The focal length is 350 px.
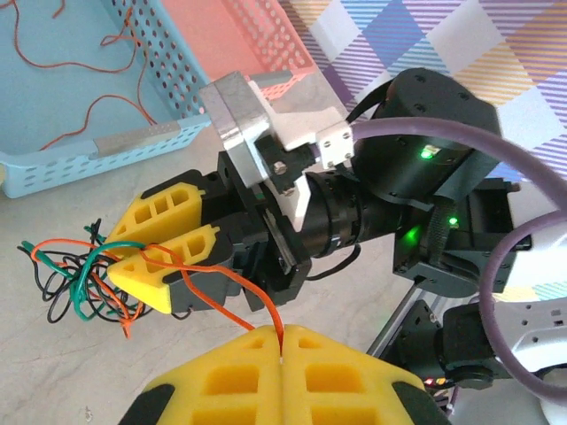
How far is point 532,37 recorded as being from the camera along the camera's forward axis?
521 millimetres

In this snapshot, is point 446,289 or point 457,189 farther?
point 446,289

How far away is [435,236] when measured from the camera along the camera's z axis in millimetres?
220

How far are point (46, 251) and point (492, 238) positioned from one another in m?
0.346

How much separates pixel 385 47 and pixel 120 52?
476 millimetres

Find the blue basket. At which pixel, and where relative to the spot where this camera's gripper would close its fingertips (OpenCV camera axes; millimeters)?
(115,147), offset (-132, -89, 187)

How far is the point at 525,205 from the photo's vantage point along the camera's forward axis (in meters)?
0.236

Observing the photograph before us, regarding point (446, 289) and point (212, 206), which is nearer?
point (212, 206)

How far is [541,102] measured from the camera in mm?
542

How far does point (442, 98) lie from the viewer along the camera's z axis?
0.610 ft

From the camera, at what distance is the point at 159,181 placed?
38.5 cm

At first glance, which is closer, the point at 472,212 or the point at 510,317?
the point at 472,212

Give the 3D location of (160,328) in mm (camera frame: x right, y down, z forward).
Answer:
(-111, 108, 327)

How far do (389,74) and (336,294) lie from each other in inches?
17.66

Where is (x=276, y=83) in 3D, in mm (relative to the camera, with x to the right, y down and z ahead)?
(-2, -170, 453)

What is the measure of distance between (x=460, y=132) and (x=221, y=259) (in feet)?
0.398

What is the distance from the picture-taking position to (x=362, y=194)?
0.745ft

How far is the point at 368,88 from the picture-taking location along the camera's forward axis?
70.4 cm
